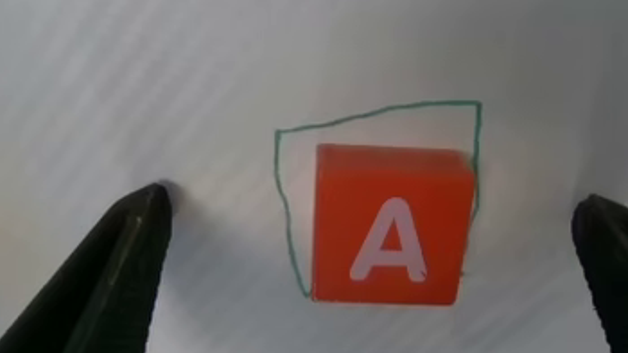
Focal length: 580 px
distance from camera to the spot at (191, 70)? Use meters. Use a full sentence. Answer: The spot at (191, 70) is at a depth of 0.115 meters.
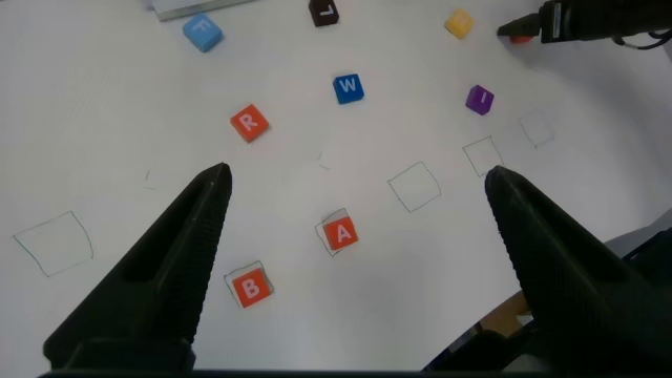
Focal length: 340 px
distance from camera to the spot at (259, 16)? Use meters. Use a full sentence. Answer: The spot at (259, 16) is at a depth of 0.407 meters.
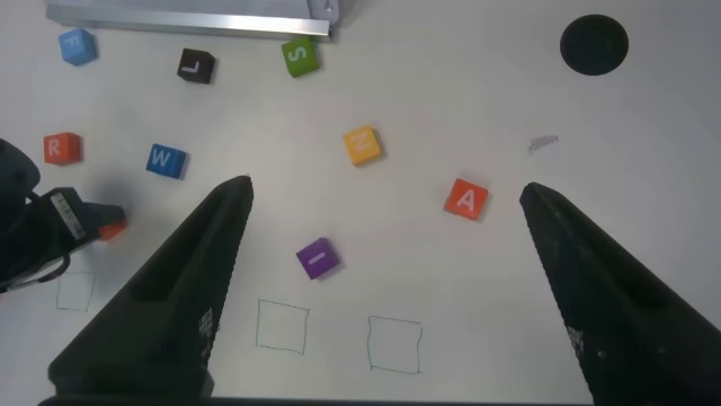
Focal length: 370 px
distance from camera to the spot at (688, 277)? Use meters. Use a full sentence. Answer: The spot at (688, 277) is at a depth of 0.314 meters.
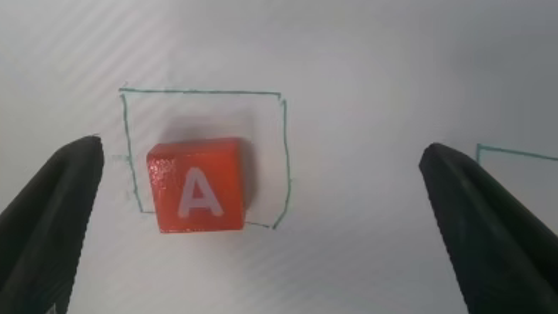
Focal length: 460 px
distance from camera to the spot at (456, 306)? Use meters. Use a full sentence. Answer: The spot at (456, 306) is at a depth of 0.182 meters.
